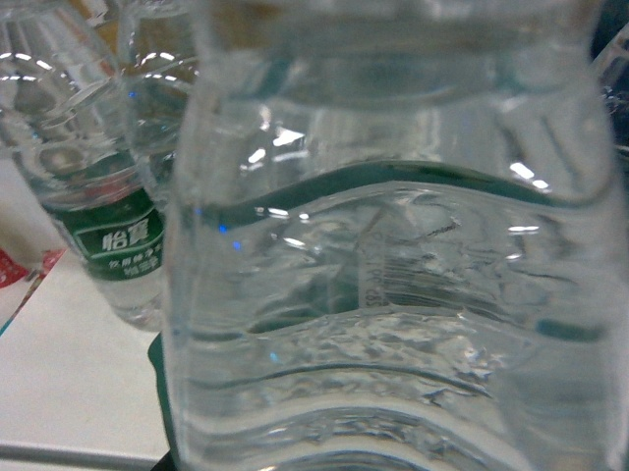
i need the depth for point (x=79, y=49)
6.3 in
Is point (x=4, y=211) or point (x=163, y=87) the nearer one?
Point (x=163, y=87)
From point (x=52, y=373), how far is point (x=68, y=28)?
8.4 in
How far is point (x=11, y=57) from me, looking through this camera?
6.2 in
